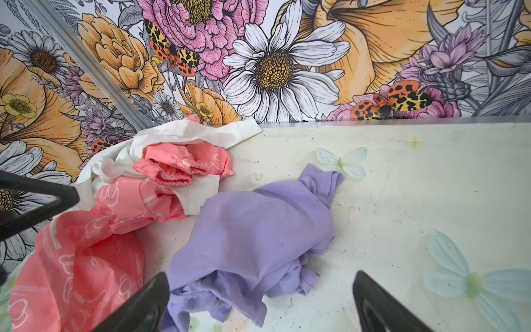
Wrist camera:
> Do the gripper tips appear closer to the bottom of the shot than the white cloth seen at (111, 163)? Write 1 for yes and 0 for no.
1
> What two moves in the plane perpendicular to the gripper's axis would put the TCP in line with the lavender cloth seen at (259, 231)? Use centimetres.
0.1 centimetres to the right, then 9.7 centimetres down
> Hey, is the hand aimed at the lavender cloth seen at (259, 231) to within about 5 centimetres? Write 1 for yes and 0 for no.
0
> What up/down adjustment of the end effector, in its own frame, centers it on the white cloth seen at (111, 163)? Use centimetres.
5.1 centimetres down
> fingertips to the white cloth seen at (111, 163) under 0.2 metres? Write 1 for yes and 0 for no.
0
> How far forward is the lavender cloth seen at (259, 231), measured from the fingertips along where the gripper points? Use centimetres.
14.1 centimetres
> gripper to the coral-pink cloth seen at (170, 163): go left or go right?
left
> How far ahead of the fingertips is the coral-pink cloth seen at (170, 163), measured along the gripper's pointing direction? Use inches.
10.3 inches
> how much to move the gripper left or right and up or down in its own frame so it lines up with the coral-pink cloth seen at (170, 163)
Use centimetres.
16.5 centimetres to the left, then 5.0 centimetres down
